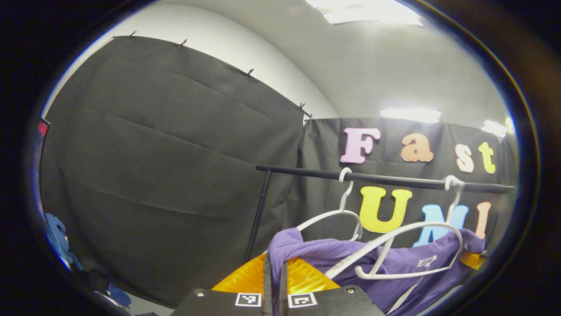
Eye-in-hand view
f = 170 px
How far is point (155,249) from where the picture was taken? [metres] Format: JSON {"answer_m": 0.530}
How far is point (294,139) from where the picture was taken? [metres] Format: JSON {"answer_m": 1.466}
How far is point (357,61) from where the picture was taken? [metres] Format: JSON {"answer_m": 1.910}
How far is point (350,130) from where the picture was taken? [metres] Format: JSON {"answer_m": 1.181}
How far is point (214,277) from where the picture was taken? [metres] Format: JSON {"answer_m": 0.712}
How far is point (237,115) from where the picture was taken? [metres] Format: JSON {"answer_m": 1.062}
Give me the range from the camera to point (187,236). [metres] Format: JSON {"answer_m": 0.684}
